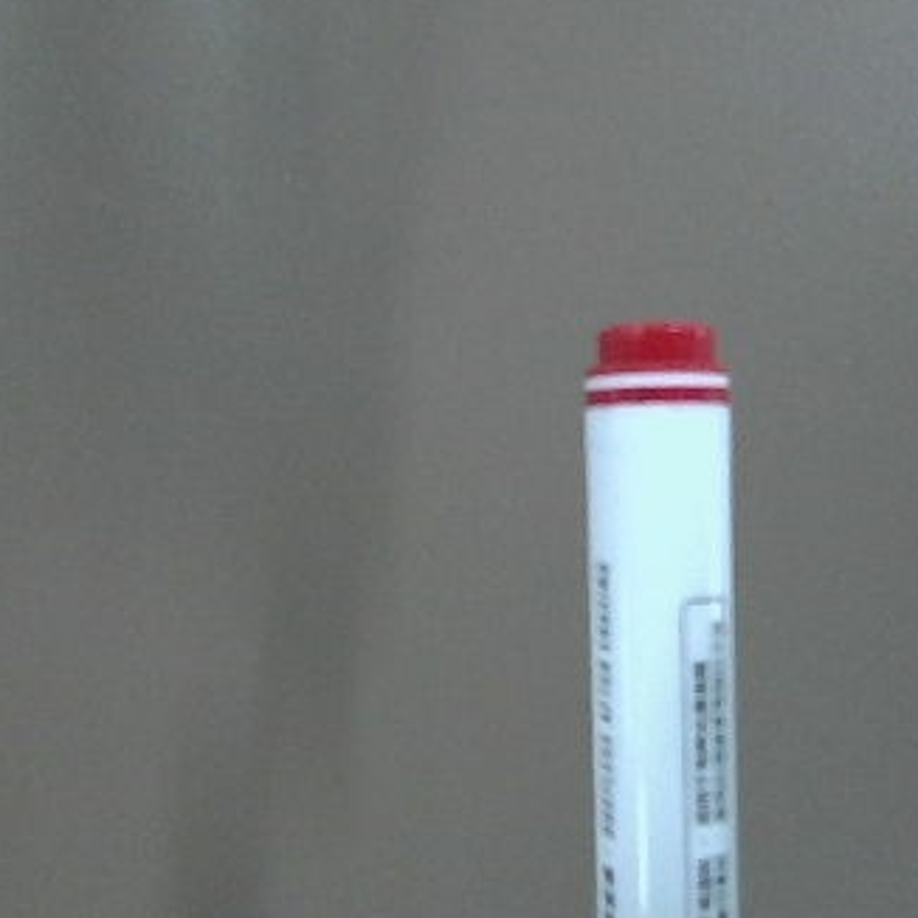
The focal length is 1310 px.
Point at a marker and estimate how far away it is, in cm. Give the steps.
Pixel: (660, 387)
Edges: (595, 749), (733, 746)
Size in the image = √((733 - 595)² + (749 - 746)²) = 138 px
Actual size ≈ 1.3 cm
Distance = focal length · actual size / size in the image = 1310 · 1.3 / 138 = 12.3 cm
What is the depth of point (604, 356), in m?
0.12
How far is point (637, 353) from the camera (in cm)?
12.2
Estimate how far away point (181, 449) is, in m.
0.25
